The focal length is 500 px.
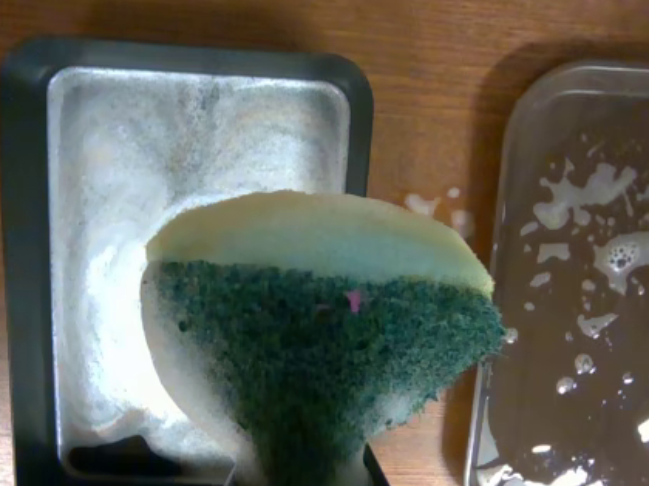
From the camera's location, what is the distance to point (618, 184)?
0.308 metres

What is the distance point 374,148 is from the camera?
11.84 inches

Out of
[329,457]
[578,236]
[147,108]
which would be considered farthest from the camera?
[578,236]

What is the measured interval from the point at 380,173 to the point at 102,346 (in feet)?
0.657

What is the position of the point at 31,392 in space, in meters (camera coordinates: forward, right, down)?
(0.283, -0.170, 0.087)

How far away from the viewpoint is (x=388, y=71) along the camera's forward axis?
0.295m

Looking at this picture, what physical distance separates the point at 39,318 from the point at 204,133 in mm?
144

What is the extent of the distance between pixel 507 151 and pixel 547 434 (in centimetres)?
18.8

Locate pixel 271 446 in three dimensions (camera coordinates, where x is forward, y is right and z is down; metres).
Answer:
(0.071, -0.008, 0.029)

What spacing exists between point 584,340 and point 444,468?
12.5cm

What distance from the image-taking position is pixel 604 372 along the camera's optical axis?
0.326 m

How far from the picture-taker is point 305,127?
0.955 feet

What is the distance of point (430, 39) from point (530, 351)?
0.202m

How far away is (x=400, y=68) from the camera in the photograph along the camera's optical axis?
0.295 m

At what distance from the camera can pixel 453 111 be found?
300 millimetres

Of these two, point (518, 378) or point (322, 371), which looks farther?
point (518, 378)

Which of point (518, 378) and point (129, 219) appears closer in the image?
point (129, 219)

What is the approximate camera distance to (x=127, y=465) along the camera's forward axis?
0.315 metres

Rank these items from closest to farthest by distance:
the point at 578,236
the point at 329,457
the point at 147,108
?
1. the point at 329,457
2. the point at 147,108
3. the point at 578,236

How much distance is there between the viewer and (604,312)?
0.320 m

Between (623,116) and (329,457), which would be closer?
(329,457)

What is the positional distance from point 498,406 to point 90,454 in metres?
0.265

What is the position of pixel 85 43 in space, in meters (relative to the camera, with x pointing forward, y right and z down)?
(0.254, -0.122, -0.102)
